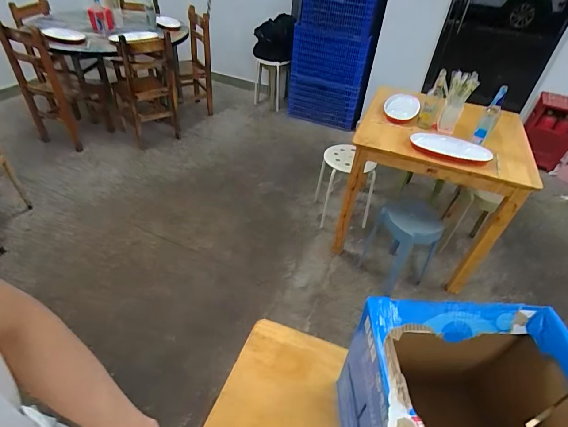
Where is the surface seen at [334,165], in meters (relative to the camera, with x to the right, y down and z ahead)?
(0.264, -0.250, 1.791)

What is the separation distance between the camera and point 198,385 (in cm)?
142.4

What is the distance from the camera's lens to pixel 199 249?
1.988 meters

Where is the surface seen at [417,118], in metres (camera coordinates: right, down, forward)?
(0.624, -0.441, 1.589)

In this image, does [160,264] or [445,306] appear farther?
[160,264]

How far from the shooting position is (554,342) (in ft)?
1.691

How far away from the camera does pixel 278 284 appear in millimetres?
1761

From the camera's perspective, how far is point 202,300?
1.708 m

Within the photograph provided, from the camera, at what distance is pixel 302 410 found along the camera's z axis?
0.669 metres

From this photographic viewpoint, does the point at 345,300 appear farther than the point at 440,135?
Yes

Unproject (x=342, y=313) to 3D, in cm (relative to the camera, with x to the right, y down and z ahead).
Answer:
(27.7, 47.4, 161.1)

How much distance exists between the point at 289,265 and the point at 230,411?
1192 millimetres

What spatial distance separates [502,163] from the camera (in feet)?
4.844

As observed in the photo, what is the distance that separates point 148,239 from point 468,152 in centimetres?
170.1

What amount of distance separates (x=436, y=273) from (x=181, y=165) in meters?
1.937

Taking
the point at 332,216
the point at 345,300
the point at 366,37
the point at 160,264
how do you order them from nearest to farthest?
1. the point at 345,300
2. the point at 160,264
3. the point at 332,216
4. the point at 366,37

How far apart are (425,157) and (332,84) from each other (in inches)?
60.51

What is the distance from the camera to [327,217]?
211.8 cm

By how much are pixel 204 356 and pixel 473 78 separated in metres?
1.675

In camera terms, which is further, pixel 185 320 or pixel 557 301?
pixel 557 301

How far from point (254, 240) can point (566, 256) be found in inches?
71.35

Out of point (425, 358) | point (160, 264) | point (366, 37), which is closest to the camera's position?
point (425, 358)

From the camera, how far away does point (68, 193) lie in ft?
7.240
